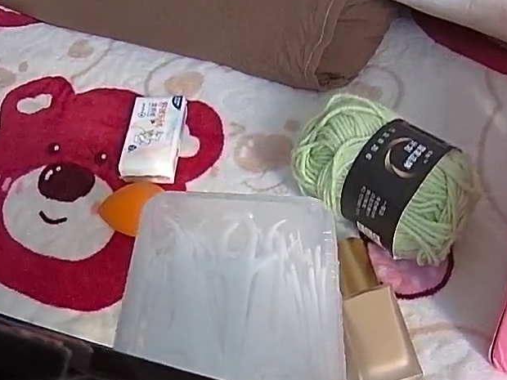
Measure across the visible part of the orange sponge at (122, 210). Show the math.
Physical span ≈ 3.9 cm
Endpoints: (112, 229), (140, 181)
Span in pixels = √((140 - 112)² + (229 - 181)²) = 56 px
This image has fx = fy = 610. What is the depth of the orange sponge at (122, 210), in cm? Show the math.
Distance from the camera = focal length × physical span / span in pixels = 610 × 3.9 / 56 = 42.5 cm
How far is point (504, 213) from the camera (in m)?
0.37
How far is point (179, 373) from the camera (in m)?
0.10
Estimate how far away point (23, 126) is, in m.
0.53
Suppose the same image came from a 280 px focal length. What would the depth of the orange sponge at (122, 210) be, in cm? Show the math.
Distance from the camera = focal length × physical span / span in pixels = 280 × 3.9 / 56 = 19.5 cm
